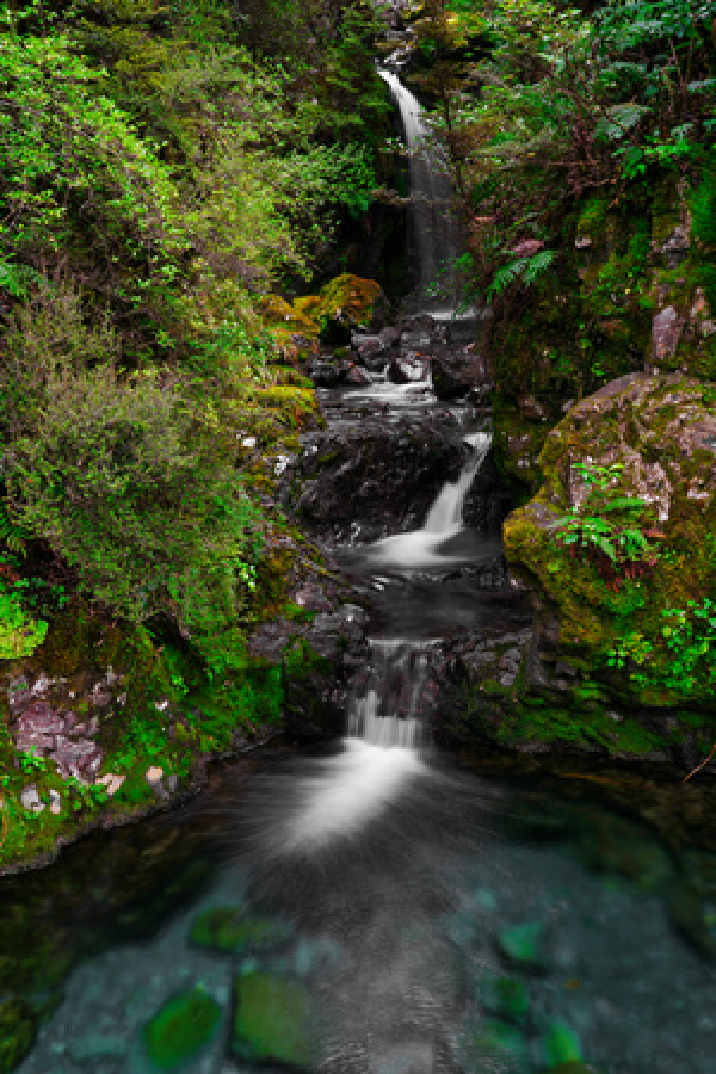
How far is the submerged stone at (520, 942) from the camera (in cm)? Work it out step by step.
Edge pixels: (523, 922), (523, 968)
Actual size ≈ 26.2 cm
Apparent size = 968 − 922 = 46 px
Focal length ≈ 600 px
Depth = focal length × actual size / apparent size = 600 × 26.2 / 46 = 341.7 cm
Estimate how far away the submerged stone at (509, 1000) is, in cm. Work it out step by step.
Edge pixels: (510, 974), (510, 1021)
Actual size ≈ 24.5 cm
Apparent size = 1021 − 974 = 47 px
Depth = focal length × actual size / apparent size = 600 × 24.5 / 47 = 312.8 cm
